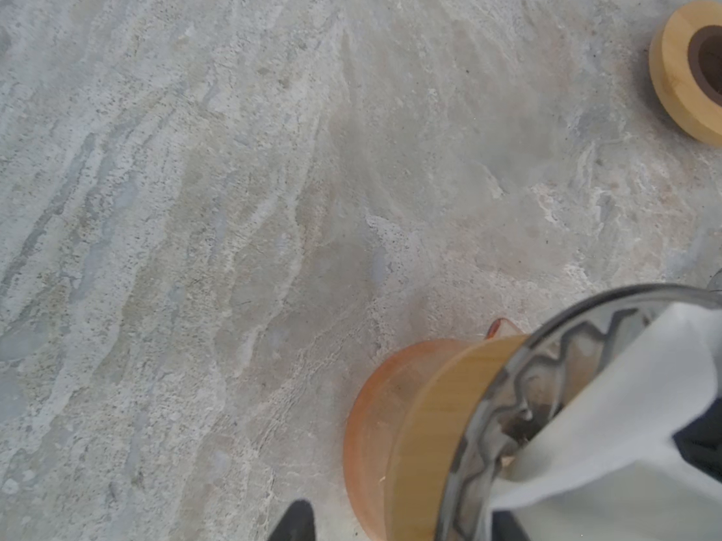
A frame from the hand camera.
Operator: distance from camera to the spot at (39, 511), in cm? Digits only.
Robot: 20.7
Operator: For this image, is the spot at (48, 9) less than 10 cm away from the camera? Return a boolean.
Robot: False
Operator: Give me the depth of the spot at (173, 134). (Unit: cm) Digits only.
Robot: 24.8
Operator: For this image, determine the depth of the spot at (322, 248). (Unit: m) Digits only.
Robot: 0.246
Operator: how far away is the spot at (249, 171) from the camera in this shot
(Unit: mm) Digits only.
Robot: 250
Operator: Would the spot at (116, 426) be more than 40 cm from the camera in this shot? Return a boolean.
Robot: False
